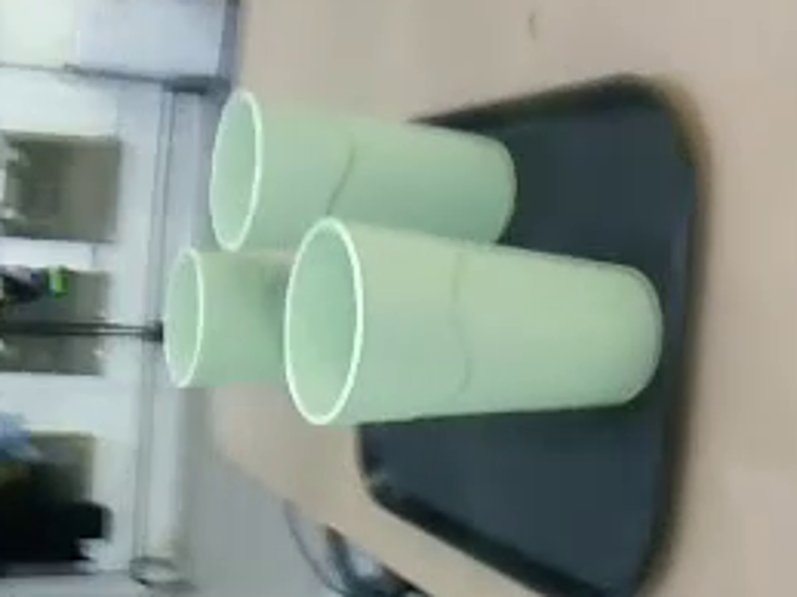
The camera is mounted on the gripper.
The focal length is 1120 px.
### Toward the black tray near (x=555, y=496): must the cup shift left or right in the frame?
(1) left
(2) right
(2) right

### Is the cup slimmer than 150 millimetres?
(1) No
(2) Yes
(2) Yes

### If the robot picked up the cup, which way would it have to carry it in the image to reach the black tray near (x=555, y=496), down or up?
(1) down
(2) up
(1) down

